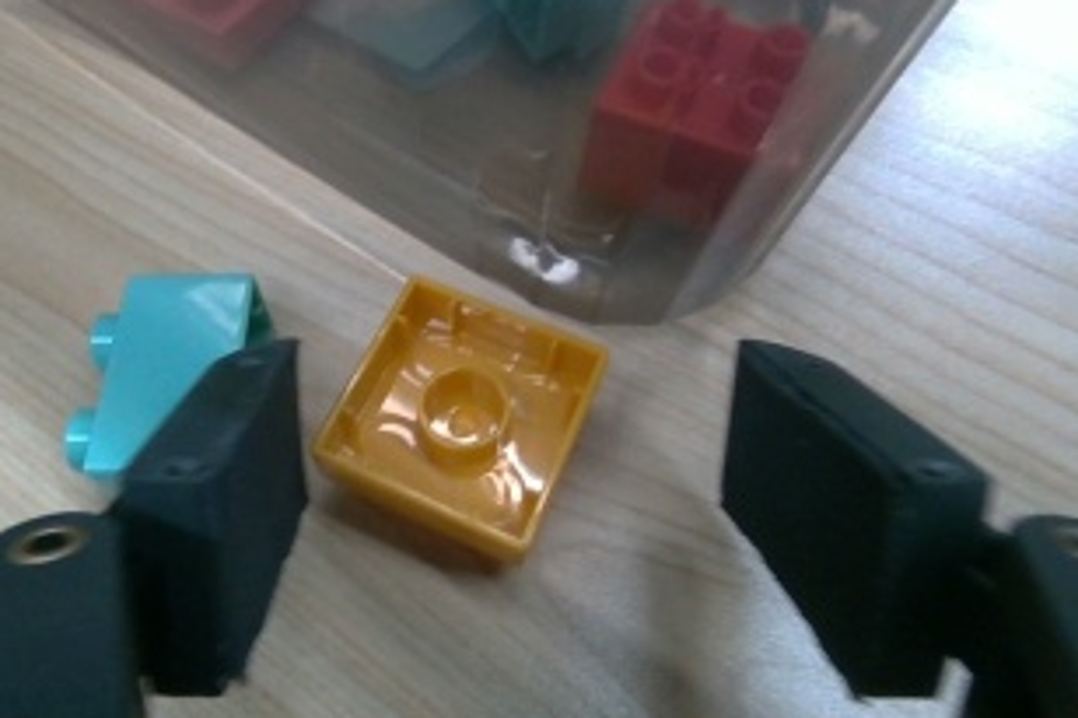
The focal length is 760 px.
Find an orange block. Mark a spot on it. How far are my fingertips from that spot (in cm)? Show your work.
Where the fingertips would meet: at (513, 390), depth: about 11.2 cm
Orange block: at (453, 425), depth: about 10.7 cm
Forward = object depth - fingertip depth = 10.7 - 11.2 = -0.5 cm
Right of the fingertips: about -0.9 cm
Down from the fingertips: about 0.5 cm
Straight-line distance = sqrt(forward^2 + right^2 + down^2) = sqrt((-0.5)^2 + (-0.9)^2 + 0.5^2) = 1.1 cm
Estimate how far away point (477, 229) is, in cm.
13.4
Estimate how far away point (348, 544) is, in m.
0.109
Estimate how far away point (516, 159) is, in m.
0.142
